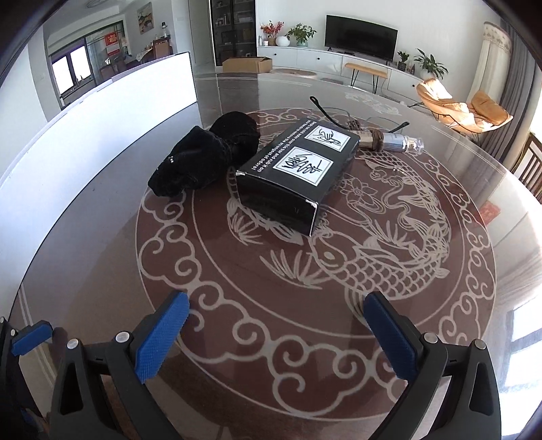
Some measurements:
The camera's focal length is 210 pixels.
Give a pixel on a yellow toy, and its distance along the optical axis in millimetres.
I can't tell, because I don't see any yellow toy.
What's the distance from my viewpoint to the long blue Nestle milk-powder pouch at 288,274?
I can't find the long blue Nestle milk-powder pouch in this picture.
Determine whether the black pouch at 206,156 or the spot at 184,198 is closer to the camera.
The black pouch at 206,156 is closest.
How much distance separates the camera from the spot at 203,71?
Depth: 2726 millimeters.
Which is at less depth: the spot at 356,136 or the black box at 298,172?
It looks like the black box at 298,172 is nearer.
From the camera's viewpoint, is the small bottle at 396,140 closer in than the spot at 211,335?
no
